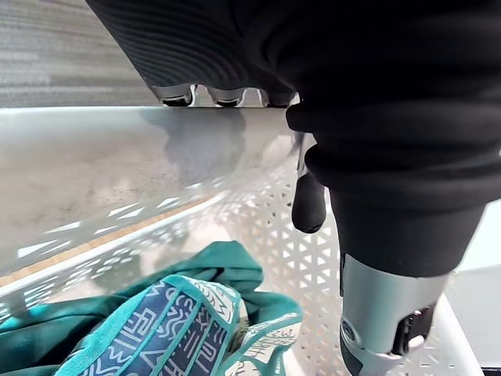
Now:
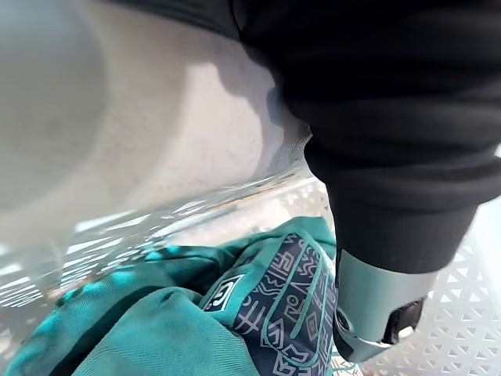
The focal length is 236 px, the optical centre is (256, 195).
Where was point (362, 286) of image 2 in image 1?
on the gripper
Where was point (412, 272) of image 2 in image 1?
on the gripper
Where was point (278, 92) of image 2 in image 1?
moved
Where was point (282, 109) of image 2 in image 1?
moved
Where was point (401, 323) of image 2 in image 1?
on the gripper
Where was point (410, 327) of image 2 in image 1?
on the gripper
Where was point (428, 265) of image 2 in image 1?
on the gripper
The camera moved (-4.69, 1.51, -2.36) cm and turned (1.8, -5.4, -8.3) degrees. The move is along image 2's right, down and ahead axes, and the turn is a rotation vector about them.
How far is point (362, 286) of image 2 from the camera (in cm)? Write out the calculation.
In image 1: it moves with the camera, so can't triangulate
Estimated depth: about 7.5 cm
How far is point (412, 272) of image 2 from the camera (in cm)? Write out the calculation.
In image 1: it moves with the camera, so can't triangulate
Estimated depth: about 6.5 cm
